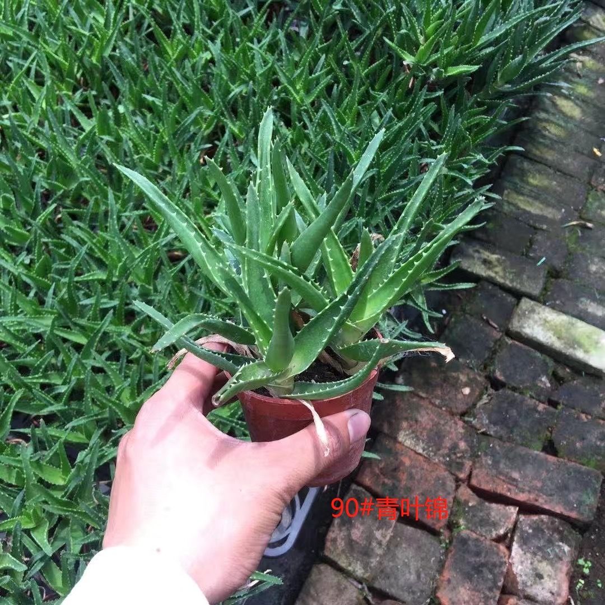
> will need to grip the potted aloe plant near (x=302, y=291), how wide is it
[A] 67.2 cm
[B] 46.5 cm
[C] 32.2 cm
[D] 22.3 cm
D
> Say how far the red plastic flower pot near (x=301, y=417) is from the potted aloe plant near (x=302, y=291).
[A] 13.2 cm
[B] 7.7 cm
B
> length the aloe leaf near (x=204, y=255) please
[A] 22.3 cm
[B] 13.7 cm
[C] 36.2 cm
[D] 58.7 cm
B
